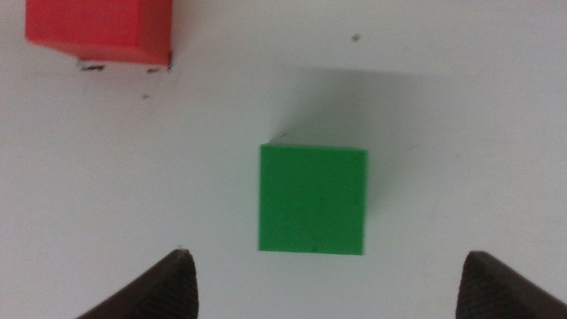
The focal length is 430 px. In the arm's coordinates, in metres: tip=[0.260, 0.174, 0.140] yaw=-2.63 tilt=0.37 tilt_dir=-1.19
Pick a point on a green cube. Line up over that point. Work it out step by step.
Green cube: pixel (314, 199)
Going straight down, the gripper lands at: (307, 248)
Gap right in the image ≈ 0.003 m
Gap up in the image ≈ 0.021 m
Image right, in the arm's axes = (cos(yaw), sin(yaw)) = (cos(-2.63), sin(-2.63)) = (-0.872, -0.490)
Image up, in the arm's axes = (-sin(yaw), cos(yaw)) = (0.490, -0.872)
Move = gap right × image right + gap up × image up = 0.003 × (-0.872, -0.490) + 0.021 × (0.490, -0.872) = (0.008, -0.020) m
New position = tip + move = (0.260, 0.174) + (0.008, -0.020) = (0.268, 0.154) m
Length of the move = √(0.008² + (-0.020)²) = 0.022 m
Already lined up (within 0.02 m)? 0.022 ≥ 0.02, so no
